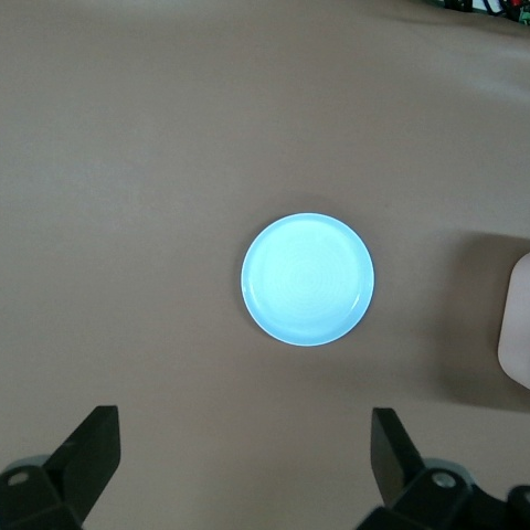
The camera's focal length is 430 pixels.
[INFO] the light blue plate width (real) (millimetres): 185
